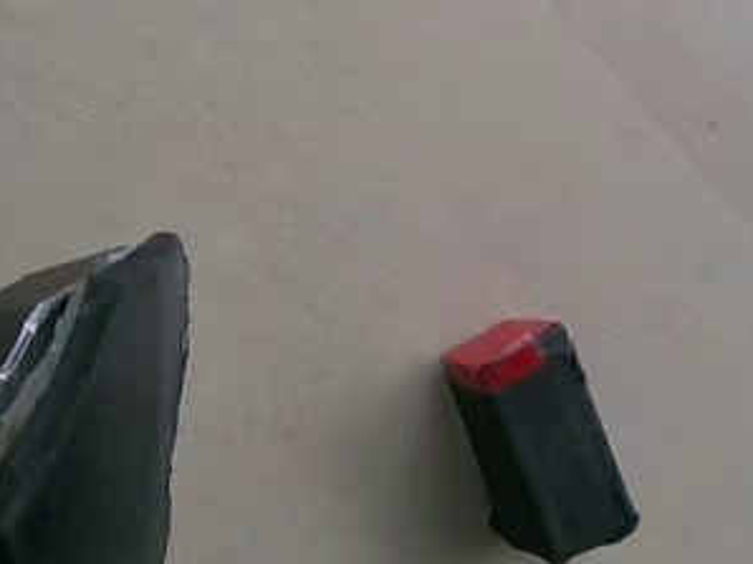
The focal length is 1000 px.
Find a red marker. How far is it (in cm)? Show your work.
Location: (539, 431)
Edge pixels: (492, 327), (578, 555)
Apparent size = √((578 − 492)² + (555 − 327)²) = 244 px
Actual size ≈ 3.4 cm
Depth = focal length × actual size / apparent size = 1000 × 3.4 / 244 = 13.9 cm
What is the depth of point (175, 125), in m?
0.14
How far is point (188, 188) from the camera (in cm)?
13.9
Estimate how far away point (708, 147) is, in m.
0.16
